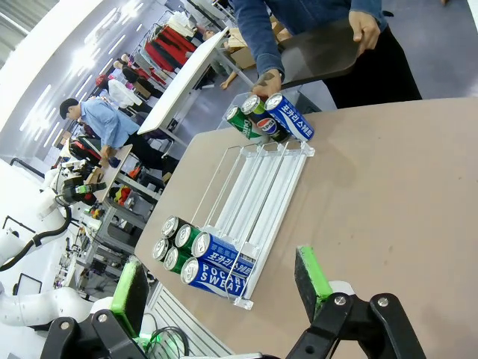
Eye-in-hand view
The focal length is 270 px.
Prompt: Give the true size of the can seen at (279, 106) along its longest axis. Give it in cm. Number only.
Response: 13.6

Prompt: Estimate the real-world distance between the can seen at (279, 106) and the rack seen at (251, 203). Give it in cm. Number only.
Response: 24.2

